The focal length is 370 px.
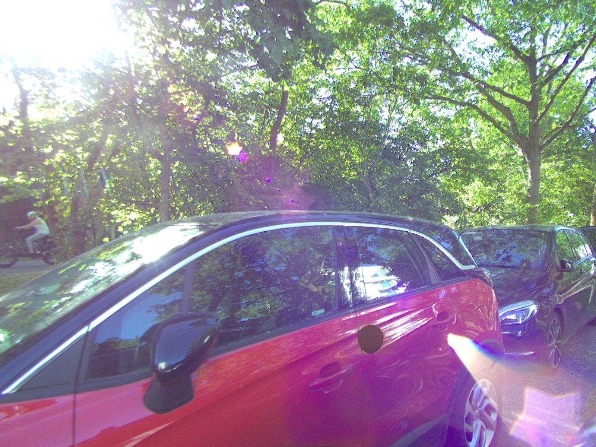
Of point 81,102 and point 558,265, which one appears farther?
point 558,265

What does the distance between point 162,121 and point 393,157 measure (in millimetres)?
6971

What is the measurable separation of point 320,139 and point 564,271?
6756 millimetres

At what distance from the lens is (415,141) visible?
10.2 m

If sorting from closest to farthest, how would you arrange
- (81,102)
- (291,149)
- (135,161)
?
1. (81,102)
2. (135,161)
3. (291,149)

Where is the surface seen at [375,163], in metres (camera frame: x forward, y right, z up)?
(10.11, 2.16, 1.60)

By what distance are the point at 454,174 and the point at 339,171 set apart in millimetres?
3485

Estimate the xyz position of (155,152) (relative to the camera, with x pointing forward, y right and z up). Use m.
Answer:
(5.87, -2.20, 1.06)

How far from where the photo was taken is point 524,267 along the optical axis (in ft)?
13.4

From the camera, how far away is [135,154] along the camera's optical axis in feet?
30.1

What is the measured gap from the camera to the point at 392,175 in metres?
7.80

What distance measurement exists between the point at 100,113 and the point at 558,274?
5.82 meters

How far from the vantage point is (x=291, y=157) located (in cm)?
1074

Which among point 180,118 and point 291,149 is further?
point 291,149

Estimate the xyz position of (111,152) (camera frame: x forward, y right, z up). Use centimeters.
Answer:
(977, -478, 175)

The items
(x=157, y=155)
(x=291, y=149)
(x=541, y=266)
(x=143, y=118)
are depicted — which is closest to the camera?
(x=541, y=266)

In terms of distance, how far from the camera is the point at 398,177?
7.86 meters

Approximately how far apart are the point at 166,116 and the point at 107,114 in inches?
29.4

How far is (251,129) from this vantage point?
6.01 m

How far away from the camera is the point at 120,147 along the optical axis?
9.28m

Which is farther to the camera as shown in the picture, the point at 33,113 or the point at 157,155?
the point at 33,113

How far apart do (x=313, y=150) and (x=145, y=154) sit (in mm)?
4564

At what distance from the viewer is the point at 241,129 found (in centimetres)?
587
